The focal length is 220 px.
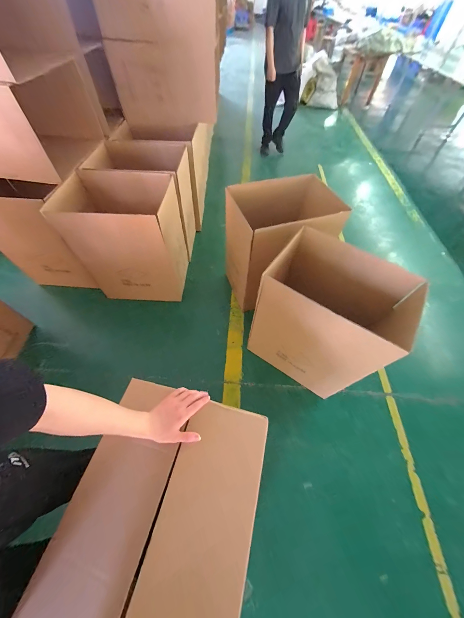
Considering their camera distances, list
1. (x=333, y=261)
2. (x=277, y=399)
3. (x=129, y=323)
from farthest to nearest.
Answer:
(x=129, y=323) > (x=277, y=399) > (x=333, y=261)

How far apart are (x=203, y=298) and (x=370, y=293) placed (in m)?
1.116

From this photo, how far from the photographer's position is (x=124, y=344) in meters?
1.601

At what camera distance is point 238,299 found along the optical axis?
1.658 metres

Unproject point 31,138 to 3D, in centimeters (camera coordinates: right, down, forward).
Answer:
(-96.9, -82.2, 106.7)

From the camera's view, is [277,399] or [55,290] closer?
[277,399]

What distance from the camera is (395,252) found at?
232.0 cm

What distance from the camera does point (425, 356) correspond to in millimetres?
1757

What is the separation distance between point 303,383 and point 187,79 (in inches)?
90.93

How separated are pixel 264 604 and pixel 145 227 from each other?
2148mm

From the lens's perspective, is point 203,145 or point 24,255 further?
point 203,145

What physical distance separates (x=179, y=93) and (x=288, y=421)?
2.485 m

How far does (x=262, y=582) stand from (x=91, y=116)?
2996 millimetres

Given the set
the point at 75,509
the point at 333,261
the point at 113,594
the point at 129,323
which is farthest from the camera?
the point at 129,323

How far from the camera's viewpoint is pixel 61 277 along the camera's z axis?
1584 mm

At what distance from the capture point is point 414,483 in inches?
44.21

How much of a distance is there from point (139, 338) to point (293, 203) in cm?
138.9

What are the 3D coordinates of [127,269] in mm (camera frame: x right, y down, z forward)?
(-664, -251, 1409)

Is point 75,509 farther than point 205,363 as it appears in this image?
No

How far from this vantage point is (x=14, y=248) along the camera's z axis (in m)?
1.395

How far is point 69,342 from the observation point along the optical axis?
1.548m

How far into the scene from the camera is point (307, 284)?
1196 millimetres

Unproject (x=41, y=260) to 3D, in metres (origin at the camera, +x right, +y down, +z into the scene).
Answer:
(-1.263, -0.319, 1.464)
